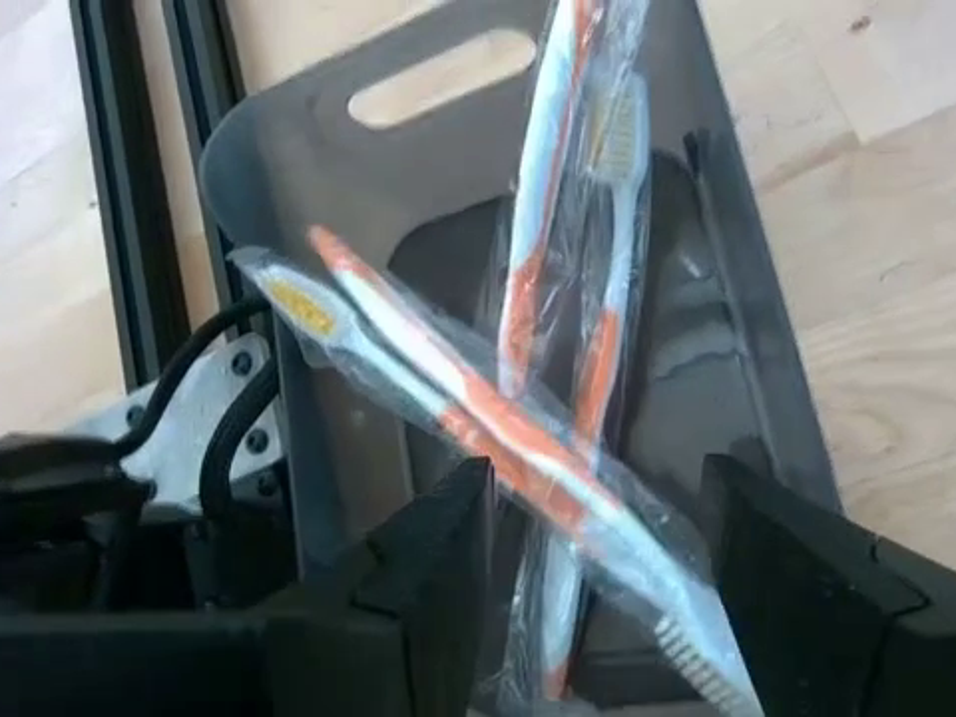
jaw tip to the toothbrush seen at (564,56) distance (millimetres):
105
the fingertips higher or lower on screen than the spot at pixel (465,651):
higher
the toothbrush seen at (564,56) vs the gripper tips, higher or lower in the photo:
higher
